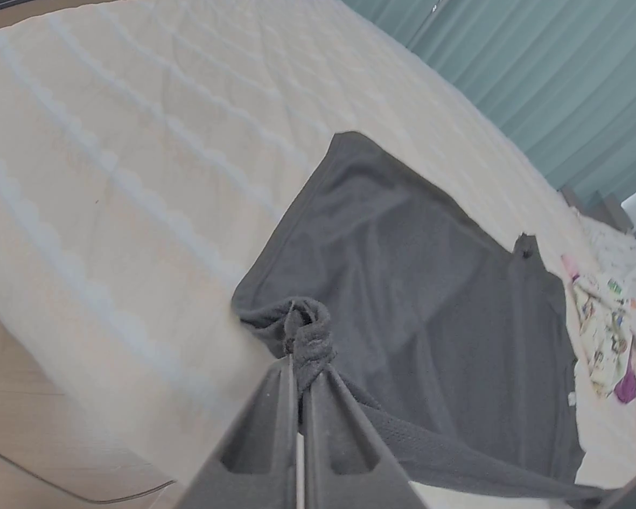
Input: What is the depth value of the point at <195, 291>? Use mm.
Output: It's about 185 mm away.
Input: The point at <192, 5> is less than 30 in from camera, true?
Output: Yes
